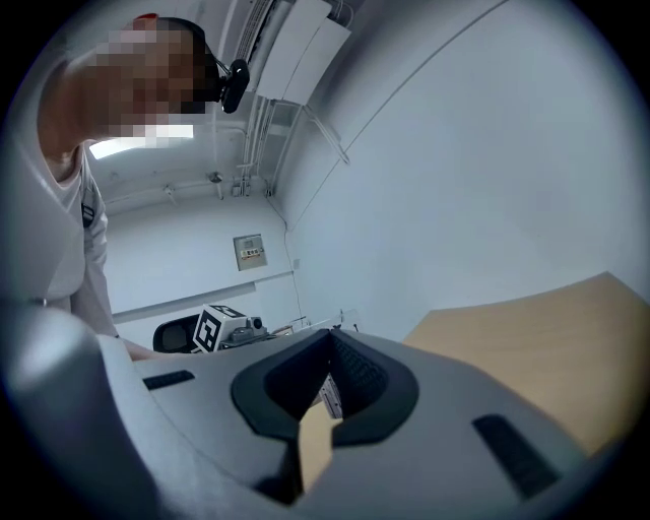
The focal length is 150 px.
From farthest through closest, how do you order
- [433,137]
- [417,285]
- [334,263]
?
1. [334,263]
2. [417,285]
3. [433,137]

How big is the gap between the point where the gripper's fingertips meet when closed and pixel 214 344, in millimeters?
174

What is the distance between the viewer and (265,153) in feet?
6.190

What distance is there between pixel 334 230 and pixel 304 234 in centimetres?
68.2

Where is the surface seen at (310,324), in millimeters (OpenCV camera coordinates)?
(-299, 1124, 2473)

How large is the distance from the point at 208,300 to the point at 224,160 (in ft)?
6.862

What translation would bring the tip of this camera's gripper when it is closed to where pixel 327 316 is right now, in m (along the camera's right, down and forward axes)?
(0.002, 0.724, 1.869)

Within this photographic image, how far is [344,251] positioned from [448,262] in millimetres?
871

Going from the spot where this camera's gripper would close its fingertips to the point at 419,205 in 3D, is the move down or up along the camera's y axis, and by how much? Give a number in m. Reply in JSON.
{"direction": "up", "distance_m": 0.353}

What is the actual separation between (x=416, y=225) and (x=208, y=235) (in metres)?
2.662

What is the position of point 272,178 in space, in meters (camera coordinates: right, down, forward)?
(-0.925, -1.343, 2.322)

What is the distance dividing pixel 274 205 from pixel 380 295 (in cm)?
236.5

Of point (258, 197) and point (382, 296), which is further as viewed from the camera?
point (258, 197)

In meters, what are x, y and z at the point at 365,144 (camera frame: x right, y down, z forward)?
(0.272, -0.833, 0.958)

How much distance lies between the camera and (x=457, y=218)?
622mm

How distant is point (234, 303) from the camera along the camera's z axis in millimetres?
2051

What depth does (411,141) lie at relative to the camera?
0.694 meters

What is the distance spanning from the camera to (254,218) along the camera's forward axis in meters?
2.410

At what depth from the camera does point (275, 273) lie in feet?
7.801

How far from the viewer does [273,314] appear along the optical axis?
88.21 inches

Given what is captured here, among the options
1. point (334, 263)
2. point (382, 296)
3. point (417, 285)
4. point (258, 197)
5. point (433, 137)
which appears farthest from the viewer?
point (258, 197)

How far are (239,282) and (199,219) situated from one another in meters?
1.216

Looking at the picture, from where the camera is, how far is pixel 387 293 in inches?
43.67

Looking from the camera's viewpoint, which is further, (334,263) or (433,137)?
(334,263)

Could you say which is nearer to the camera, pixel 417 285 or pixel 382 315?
pixel 417 285

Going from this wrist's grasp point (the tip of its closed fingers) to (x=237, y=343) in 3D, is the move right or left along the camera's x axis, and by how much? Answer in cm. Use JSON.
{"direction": "left", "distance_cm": 11.5}

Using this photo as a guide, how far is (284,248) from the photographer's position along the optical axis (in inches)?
100.07
